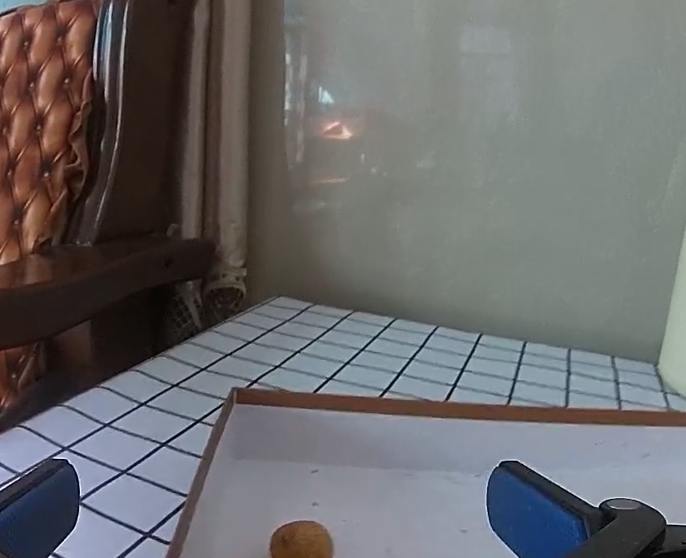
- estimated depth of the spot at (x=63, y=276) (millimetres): 476
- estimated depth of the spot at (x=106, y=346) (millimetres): 580
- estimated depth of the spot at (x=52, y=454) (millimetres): 336
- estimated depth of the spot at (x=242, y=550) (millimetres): 272
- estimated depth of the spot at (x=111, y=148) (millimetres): 598
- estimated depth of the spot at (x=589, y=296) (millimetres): 637
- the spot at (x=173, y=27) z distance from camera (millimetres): 649
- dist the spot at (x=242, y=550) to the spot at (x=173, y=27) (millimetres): 578
